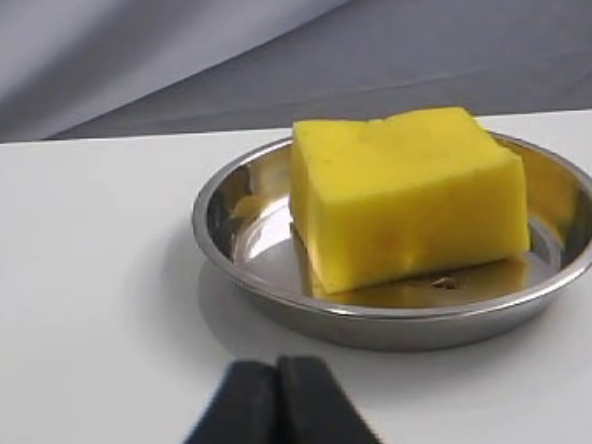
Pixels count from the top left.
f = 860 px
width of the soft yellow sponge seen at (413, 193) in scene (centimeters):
13.7
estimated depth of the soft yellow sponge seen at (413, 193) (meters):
0.448
